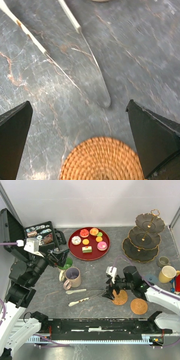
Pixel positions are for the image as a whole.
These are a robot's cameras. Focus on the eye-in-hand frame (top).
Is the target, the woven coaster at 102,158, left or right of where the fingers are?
right
